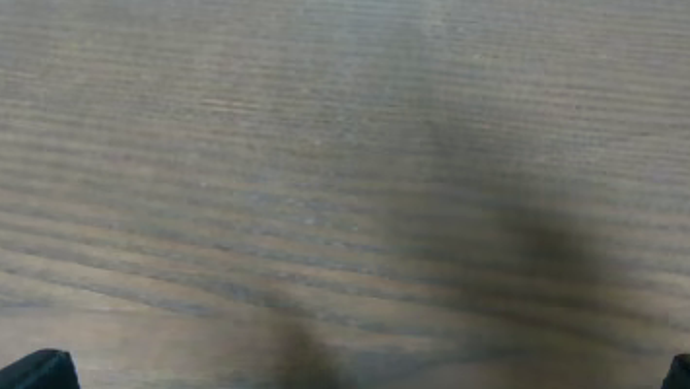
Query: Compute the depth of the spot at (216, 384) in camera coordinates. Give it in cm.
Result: Approximately 18.6 centimetres
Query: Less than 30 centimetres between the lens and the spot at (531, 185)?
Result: Yes
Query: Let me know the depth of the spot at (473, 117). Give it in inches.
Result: Approximately 8.9 inches
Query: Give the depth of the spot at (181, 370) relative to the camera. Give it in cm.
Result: Approximately 18.9 centimetres
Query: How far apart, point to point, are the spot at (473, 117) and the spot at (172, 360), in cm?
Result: Approximately 12.9 centimetres
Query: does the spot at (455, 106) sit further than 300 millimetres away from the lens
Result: No
